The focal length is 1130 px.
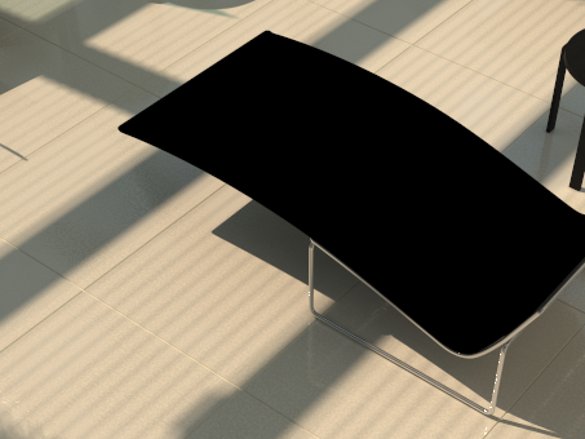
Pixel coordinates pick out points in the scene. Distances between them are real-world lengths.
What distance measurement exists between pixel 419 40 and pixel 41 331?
8.49 feet

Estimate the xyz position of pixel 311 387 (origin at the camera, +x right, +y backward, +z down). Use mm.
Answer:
(71, -4078, 617)

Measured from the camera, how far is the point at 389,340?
426 cm

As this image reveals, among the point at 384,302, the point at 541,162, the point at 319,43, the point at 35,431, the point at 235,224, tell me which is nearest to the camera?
the point at 35,431

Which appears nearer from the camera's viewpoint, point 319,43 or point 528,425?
point 528,425

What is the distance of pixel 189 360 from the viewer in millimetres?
4183

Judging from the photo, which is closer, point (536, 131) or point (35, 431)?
point (35, 431)

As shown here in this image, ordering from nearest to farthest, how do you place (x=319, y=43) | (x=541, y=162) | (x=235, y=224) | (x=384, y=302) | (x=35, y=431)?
1. (x=35, y=431)
2. (x=384, y=302)
3. (x=235, y=224)
4. (x=541, y=162)
5. (x=319, y=43)

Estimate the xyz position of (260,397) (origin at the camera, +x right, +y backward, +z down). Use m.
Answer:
(-0.12, -4.05, 0.65)

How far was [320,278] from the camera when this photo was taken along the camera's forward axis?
4515 millimetres

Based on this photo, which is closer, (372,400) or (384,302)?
(372,400)

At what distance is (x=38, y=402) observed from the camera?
404cm

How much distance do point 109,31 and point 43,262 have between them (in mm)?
1723

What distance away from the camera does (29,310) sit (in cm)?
439

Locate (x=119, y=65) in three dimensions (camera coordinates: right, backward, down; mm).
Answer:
(-849, -5669, -748)

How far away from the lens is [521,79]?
18.3ft

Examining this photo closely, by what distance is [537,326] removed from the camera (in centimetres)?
431

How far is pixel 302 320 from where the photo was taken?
4337 millimetres

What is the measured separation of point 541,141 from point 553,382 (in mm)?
1468

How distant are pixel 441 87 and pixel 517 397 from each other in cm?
196

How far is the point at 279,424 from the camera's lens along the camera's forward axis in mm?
3953

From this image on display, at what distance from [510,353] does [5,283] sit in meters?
2.00

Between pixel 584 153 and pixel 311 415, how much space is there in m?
1.73
